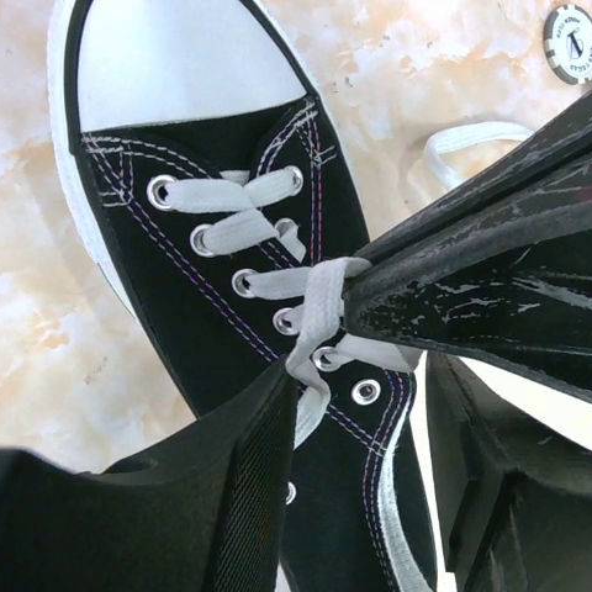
1. Scanning this image left to right, as in English, would you reach the shoe before or after the centre?
Before.
2. Looking from the camera, where would a wedge on the round grey-and-white token at pixel (571, 30) stop it from drifting sideways into the shoe, left or right?
Left.
3. In the camera image, which one lacks the other on its left side: the round grey-and-white token at pixel (571, 30) or the smooth white rubber toe cap at pixel (183, 61)?
The smooth white rubber toe cap.
4. Someone says the round grey-and-white token at pixel (571, 30) is nearer to the camera than the shoe. Are they right?
No.
5. If this photo were printed as a transparency, would the smooth white rubber toe cap at pixel (183, 61) appear on the left or right when viewed face-up?
Left.
